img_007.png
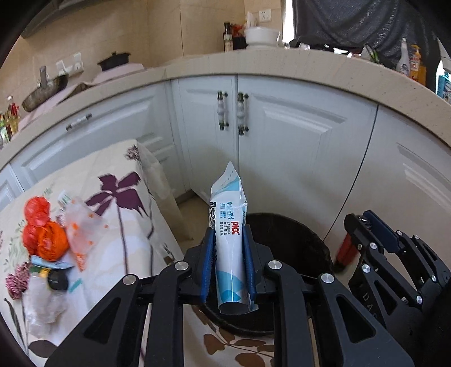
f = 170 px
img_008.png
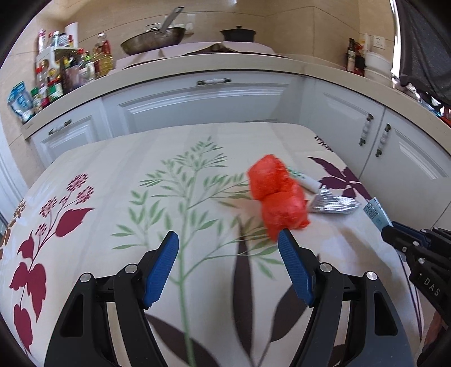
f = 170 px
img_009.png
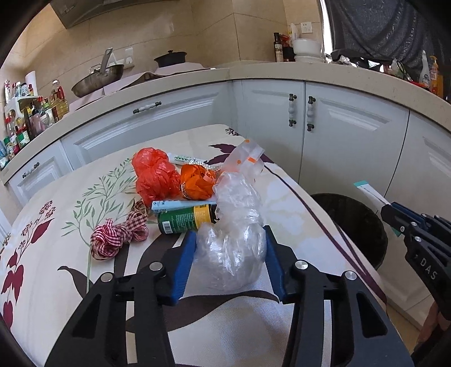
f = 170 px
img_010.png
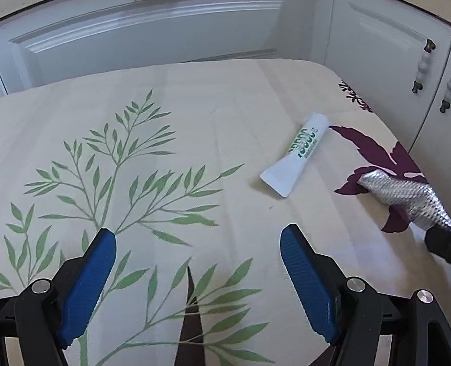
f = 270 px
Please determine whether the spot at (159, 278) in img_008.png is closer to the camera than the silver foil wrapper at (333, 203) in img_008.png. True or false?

true

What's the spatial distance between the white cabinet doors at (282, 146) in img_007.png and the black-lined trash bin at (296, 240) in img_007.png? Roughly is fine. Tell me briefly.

Close to 22 cm.

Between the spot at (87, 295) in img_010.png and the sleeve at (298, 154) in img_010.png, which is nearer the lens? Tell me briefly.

The spot at (87, 295) in img_010.png is nearer the lens.

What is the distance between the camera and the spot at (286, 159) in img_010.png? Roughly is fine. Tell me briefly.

About 19 cm from the camera.

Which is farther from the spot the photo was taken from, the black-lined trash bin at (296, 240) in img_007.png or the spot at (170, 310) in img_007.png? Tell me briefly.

It would be the black-lined trash bin at (296, 240) in img_007.png.

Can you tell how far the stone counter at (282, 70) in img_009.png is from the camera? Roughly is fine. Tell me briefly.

Around 46 cm.

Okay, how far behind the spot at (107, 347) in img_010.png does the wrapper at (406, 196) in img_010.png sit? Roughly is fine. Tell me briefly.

About 5 cm further away.

